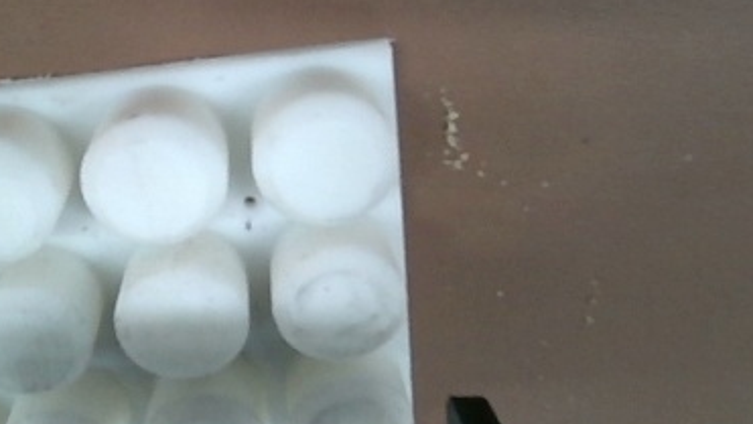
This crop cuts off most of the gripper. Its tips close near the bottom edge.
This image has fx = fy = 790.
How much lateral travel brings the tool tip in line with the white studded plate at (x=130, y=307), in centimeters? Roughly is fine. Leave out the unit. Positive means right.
-2
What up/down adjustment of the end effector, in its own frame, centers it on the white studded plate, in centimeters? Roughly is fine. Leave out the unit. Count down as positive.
-2
